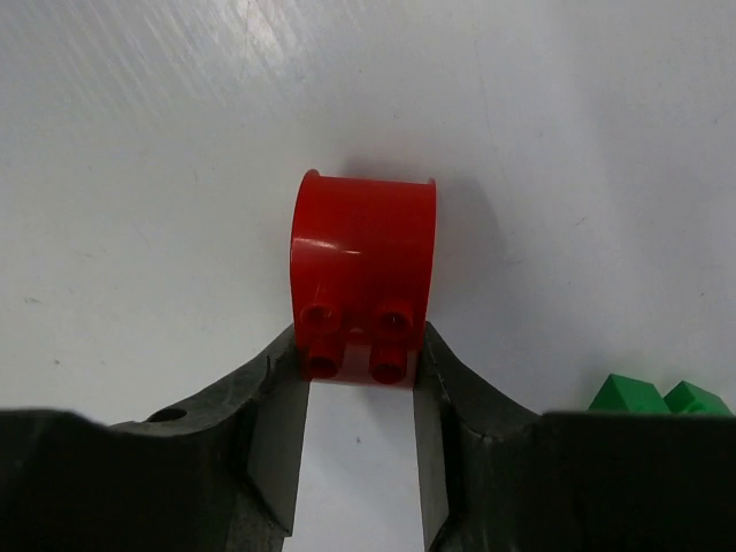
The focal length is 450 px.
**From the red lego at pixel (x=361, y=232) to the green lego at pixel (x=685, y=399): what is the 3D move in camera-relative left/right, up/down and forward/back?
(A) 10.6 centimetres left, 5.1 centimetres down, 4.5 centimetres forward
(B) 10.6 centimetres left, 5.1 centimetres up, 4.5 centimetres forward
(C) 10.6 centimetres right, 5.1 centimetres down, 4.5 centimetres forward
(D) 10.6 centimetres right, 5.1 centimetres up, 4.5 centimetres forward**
C

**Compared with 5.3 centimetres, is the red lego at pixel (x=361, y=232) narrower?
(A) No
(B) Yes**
B

